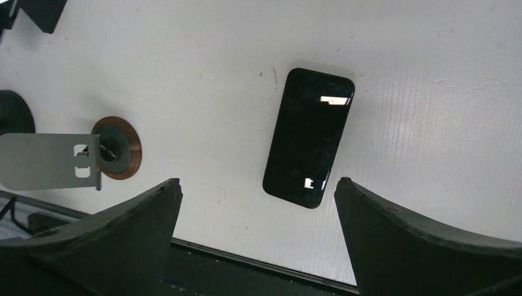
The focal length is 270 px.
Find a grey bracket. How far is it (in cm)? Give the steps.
Location: (42, 164)
Edge pixels: (50, 134), (50, 188)
Size in the image = 188 - 134 = 54 px
True size: about 6.6 cm
Depth = focal length * true size / size in the image = 270 * 6.6 / 54 = 33.0 cm
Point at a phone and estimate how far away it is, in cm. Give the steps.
Location: (317, 92)
Edge pixels: (291, 201), (323, 73)
Size in the image = sqrt((323 - 291)^2 + (201 - 73)^2) = 132 px
True size: about 14.7 cm
Depth = focal length * true size / size in the image = 270 * 14.7 / 132 = 30.1 cm
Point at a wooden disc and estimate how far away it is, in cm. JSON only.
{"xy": [116, 121], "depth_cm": 37.5}
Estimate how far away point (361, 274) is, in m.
0.112
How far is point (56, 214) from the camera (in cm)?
46.5
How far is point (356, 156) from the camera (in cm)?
28.4
